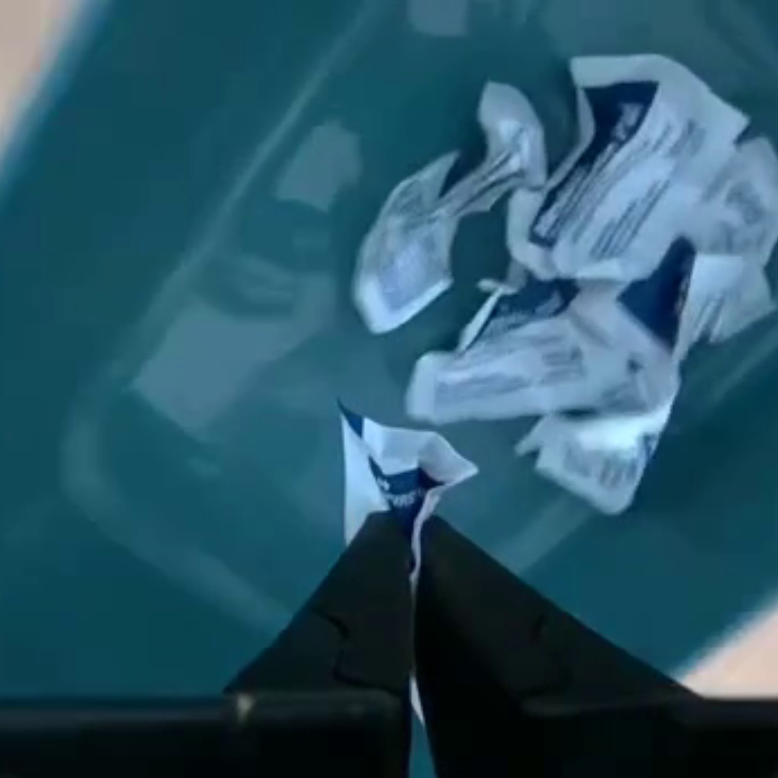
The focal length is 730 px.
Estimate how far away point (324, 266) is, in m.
0.161
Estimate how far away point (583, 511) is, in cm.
18.0
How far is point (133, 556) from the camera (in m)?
0.188
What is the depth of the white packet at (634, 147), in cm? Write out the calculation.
True span ≈ 4.4 cm
Opposite edges: (577, 278), (673, 62)
Apparent span = √((673 - 577)² + (278 - 62)²) = 236 px
Distance = focal length · true span / apparent span = 730 · 4.4 / 236 = 13.6 cm
